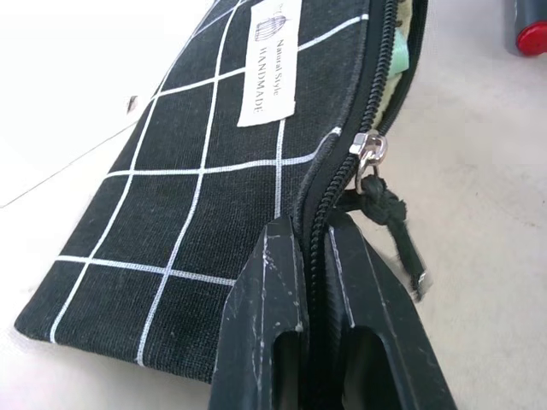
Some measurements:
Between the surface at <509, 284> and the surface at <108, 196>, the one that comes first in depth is the surface at <509, 284>.
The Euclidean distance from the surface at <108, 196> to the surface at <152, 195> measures 2.9cm.
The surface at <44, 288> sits 13.9cm from the camera.
